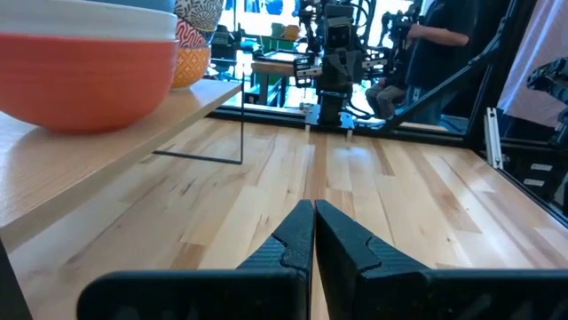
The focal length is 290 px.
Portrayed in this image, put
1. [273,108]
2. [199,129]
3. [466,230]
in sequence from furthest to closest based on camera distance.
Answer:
[273,108]
[199,129]
[466,230]

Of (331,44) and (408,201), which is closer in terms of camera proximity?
(408,201)

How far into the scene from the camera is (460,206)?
47.1 centimetres

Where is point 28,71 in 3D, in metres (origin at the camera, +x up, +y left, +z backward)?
(0.054, 0.153, -0.169)

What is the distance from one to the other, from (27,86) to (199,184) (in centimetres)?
30.5

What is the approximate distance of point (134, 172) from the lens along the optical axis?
487 millimetres

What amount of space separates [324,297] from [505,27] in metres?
0.760

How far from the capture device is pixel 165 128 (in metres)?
0.254

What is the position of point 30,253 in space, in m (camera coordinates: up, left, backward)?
(-0.097, 0.274, -0.305)

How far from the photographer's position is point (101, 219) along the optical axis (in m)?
0.367

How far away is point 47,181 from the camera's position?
0.157 m

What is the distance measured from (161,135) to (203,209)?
0.184m

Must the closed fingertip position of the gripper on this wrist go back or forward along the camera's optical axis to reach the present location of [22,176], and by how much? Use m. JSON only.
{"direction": "forward", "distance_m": 0.049}

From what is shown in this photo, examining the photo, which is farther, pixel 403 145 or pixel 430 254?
pixel 403 145

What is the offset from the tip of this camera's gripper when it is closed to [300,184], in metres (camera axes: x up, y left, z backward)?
(-0.018, -0.014, -0.387)

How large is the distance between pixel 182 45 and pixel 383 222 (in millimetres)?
357

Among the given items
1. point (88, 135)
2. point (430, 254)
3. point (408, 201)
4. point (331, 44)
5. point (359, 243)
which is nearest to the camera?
point (359, 243)

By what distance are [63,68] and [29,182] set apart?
0.230 feet

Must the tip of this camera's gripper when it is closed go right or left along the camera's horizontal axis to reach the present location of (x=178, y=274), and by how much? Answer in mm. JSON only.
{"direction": "left", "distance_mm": 23}

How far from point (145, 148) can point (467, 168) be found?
25.39 inches

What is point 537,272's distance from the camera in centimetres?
3.5

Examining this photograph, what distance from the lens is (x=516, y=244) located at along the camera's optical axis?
388mm

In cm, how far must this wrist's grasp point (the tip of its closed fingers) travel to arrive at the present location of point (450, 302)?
7.4

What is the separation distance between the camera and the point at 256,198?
442 mm

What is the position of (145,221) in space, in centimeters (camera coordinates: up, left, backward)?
(-7.6, 18.2, -36.9)

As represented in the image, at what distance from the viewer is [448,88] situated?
2.379 ft

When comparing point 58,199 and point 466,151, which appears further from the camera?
point 466,151
